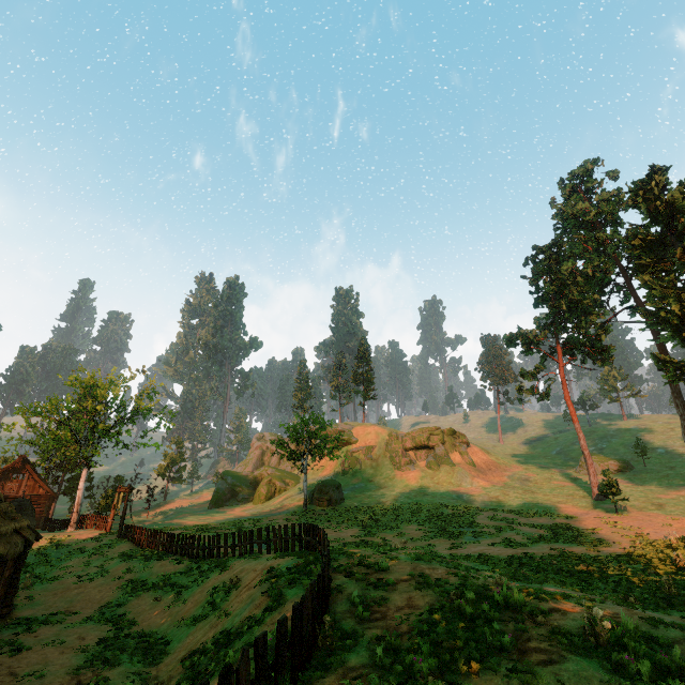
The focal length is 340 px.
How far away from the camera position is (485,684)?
226 inches

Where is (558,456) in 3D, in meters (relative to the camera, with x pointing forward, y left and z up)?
(57.19, -36.01, -19.03)

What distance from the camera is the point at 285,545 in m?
17.7

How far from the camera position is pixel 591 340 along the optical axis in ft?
129

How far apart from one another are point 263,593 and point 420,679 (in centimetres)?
753

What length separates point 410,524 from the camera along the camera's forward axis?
30094mm

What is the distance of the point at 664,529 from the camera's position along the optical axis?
80.4 ft

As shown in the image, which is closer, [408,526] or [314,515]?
[408,526]

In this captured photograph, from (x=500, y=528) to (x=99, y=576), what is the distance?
2766 cm

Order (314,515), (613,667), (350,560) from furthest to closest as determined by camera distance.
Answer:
(314,515) → (350,560) → (613,667)

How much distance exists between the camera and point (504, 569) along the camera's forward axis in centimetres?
1542

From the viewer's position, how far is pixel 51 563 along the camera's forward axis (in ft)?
77.6

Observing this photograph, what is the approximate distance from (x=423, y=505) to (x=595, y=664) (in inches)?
1224

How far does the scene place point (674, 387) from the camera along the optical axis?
124 feet

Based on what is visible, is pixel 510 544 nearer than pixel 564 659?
No

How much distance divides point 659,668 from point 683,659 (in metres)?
1.34

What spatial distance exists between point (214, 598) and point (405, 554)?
8.36 meters

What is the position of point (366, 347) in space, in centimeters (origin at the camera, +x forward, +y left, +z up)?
(6612, -465, -93)

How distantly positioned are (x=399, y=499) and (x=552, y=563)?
68.9ft

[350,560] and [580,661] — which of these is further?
[350,560]

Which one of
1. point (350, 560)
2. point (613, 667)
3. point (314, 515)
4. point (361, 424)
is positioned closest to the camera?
point (613, 667)

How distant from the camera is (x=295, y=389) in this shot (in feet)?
242

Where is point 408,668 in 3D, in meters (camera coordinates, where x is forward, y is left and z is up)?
(6.42, -1.23, -6.11)
